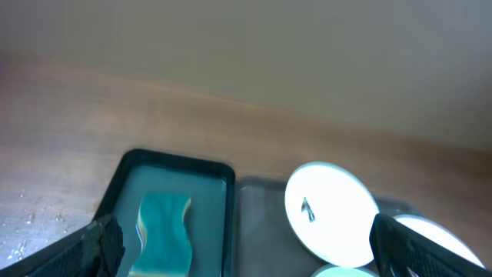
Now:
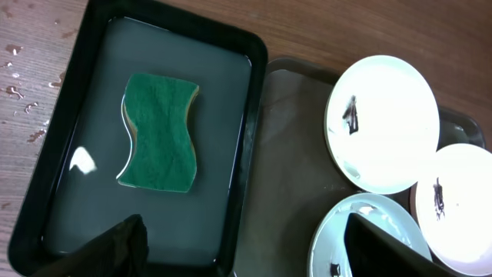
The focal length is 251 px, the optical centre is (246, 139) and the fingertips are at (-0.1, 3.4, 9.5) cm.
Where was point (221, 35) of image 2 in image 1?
[202, 167]
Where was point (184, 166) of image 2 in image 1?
[182, 254]
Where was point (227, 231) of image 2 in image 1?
out of view
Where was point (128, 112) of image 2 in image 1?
[142, 219]
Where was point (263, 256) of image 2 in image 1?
out of view
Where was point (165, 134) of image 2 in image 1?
[168, 231]
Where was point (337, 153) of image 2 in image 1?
[303, 237]
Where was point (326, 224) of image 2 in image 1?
out of view
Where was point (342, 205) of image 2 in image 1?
[316, 275]
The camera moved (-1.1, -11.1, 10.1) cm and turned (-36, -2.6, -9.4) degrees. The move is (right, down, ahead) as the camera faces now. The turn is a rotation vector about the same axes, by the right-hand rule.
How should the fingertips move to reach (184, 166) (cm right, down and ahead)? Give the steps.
In image 1: (182, 254)
Lens distortion: small
Without the rotation = (182, 254) rotated by (36, 2.6, 9.4) degrees = (194, 79)
Disparity in y = 79 − 166 = -87 px
Pixels from centre = 79 − 139 = -60 px
Depth = (focal length × move down − pixels from centre × move ahead) ÷ disparity = (251 × (-11.1) − (-60) × 10.1) ÷ (-87) = (-2786.1 − (-606)) ÷ (-87) = -2180.1 ÷ (-87) = 25.1 cm
Right of the camera = (x − centre x) × depth ÷ focal length = (184 − 246) × 25.1 ÷ 251 = -6.2 cm
Down from the camera = (y − centre y) × depth ÷ focal length = (166 − 139) × 25.1 ÷ 251 = 2.7 cm
From the fingertips = (right, down, depth) − fingertips = (-6.2, 2.7, 25.1) − (-0.1, 3.4, 9.5) = (-6.1, -0.7, 15.6) cm
Between the fingers? no
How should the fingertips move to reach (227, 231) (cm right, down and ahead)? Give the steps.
In image 1: out of view, so can't triangulate
Depth ≈ 27.1 cm
Right of the camera = (x − centre x) × depth ÷ focal length = (227 − 246) × 27.1 ÷ 251 = -2.1 cm
Down from the camera = (y − centre y) × depth ÷ focal length = (231 − 139) × 27.1 ÷ 251 = 9.9 cm
From the fingertips = (right, down, depth) − fingertips = (-2.1, 9.9, 27.1) − (-0.1, 3.4, 9.5) = (-2.0, 6.5, 17.6) cm
Between the fingers? no
